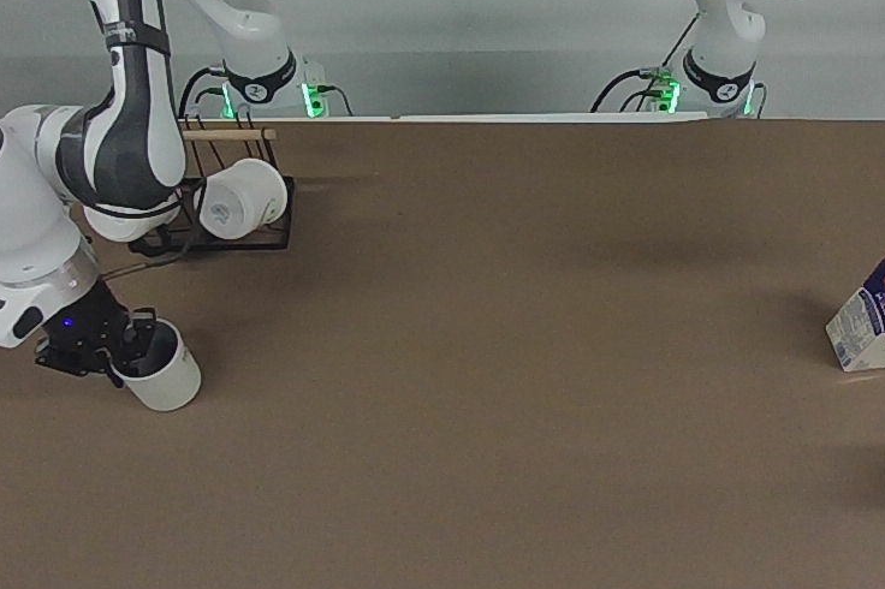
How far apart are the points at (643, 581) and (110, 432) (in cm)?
66.5
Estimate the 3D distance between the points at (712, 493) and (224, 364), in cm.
63.8
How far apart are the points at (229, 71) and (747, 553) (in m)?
1.079
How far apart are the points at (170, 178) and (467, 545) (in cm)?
51.0
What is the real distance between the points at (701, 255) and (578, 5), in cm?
93.9
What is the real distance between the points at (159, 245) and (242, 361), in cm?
22.9
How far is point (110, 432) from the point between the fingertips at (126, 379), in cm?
7.6
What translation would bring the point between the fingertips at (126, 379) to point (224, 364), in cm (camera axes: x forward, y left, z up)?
7.3, -9.2, 0.8
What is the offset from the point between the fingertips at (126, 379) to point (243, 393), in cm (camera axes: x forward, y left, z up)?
5.1, -12.4, -2.7
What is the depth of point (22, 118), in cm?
69.5
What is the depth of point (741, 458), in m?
0.909
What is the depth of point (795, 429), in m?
0.929
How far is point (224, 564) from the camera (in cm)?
82.4
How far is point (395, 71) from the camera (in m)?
1.936
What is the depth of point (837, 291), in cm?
105.4
